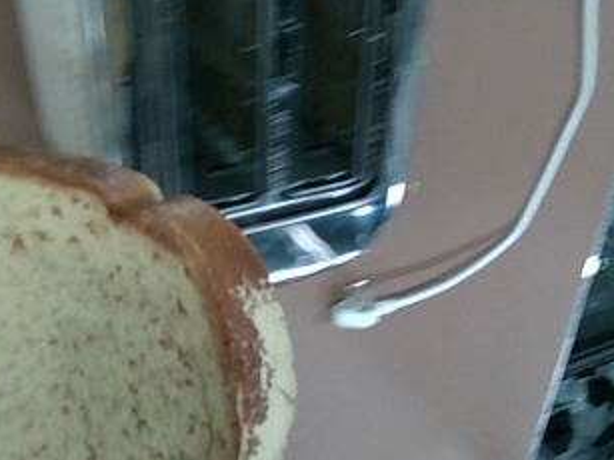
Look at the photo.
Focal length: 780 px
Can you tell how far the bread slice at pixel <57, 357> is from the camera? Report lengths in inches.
The bread slice at pixel <57, 357> sits about 6.4 inches away.
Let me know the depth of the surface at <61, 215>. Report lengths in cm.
15.2 centimetres.
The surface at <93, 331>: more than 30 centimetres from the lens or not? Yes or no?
No.
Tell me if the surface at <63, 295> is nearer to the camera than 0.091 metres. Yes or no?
No.
